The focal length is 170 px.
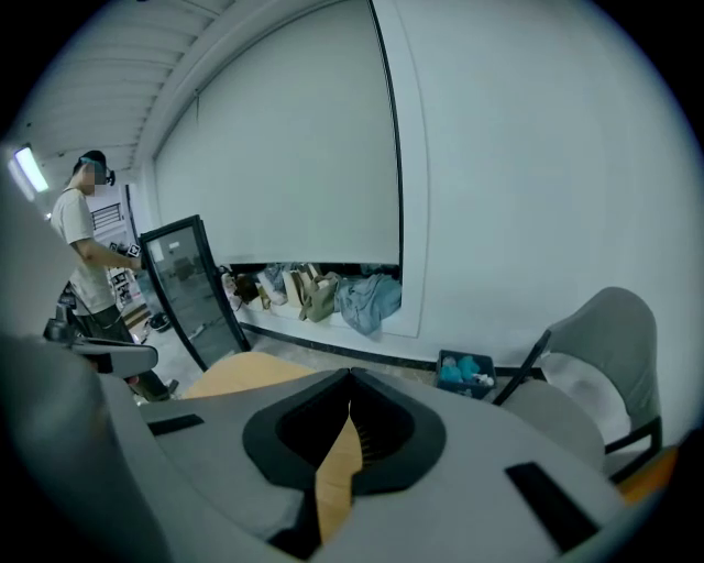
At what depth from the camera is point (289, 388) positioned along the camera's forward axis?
0.07 metres

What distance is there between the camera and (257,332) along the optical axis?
137.4cm

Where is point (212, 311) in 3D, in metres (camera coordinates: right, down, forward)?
(-0.800, 0.157, 0.792)

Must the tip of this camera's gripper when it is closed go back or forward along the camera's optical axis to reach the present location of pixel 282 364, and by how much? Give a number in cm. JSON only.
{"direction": "forward", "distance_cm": 43.3}

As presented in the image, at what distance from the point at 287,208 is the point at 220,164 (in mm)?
842

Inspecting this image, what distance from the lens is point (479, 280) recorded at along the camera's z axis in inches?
24.71

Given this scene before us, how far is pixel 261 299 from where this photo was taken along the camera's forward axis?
1155mm

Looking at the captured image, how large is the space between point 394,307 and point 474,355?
475 millimetres

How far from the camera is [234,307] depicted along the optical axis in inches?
48.59

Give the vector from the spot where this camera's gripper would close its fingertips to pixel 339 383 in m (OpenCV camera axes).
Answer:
(-0.001, 0.007, -0.014)

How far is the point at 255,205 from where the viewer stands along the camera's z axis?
1043 millimetres

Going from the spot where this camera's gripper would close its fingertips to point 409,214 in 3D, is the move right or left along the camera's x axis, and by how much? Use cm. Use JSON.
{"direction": "right", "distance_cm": 23.7}

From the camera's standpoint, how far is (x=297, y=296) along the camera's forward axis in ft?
3.22

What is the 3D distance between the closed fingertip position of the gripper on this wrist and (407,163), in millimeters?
702

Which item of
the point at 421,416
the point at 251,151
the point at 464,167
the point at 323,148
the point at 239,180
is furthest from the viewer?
the point at 239,180

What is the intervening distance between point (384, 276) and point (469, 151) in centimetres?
76.5

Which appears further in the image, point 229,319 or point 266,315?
point 266,315

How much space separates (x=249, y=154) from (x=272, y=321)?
49.20 inches

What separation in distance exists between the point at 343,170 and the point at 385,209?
0.31 meters

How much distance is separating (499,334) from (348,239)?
98.4cm

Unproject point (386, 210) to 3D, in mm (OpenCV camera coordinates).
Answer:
(181, -384, 814)

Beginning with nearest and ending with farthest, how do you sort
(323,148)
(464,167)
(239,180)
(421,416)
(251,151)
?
(421,416), (464,167), (323,148), (251,151), (239,180)

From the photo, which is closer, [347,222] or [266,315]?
[347,222]

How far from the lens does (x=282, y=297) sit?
3.431 feet

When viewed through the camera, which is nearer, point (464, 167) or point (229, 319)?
point (464, 167)

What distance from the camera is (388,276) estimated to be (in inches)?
39.79

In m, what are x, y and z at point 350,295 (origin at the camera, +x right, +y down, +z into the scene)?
(-0.009, 0.063, 0.960)
